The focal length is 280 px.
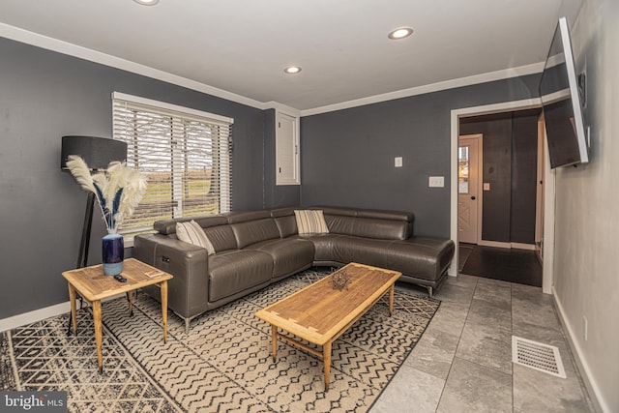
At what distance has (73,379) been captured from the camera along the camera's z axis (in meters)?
1.76

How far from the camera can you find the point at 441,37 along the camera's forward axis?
248cm

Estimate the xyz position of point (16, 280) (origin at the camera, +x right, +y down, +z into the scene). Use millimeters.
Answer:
(-2496, 627, 2412)

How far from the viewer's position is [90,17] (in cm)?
217

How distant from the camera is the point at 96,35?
242 cm

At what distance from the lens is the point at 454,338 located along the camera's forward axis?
2.25 m

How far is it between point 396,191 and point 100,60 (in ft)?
12.4

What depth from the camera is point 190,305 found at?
2.32 m

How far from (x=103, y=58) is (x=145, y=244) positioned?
73.7 inches

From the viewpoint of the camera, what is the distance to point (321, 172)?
488 centimetres

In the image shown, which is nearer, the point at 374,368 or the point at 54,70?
the point at 374,368

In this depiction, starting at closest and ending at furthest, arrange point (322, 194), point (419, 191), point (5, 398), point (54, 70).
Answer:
point (5, 398) → point (54, 70) → point (419, 191) → point (322, 194)

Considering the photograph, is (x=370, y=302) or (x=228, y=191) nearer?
(x=370, y=302)

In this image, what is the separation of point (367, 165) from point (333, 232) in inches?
45.7

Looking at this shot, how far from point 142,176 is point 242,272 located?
1201 millimetres

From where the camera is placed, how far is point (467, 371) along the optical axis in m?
1.84

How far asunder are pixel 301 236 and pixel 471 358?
100 inches

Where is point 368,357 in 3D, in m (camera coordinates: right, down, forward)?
(0.42, 1.07, 2.00)

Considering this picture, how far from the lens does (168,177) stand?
133 inches

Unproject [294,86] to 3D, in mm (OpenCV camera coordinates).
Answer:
(-199, -1591, 3750)

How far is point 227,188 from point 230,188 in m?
0.04

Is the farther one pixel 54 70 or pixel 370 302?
pixel 54 70

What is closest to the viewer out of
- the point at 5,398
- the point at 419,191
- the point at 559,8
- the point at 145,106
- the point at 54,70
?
the point at 5,398
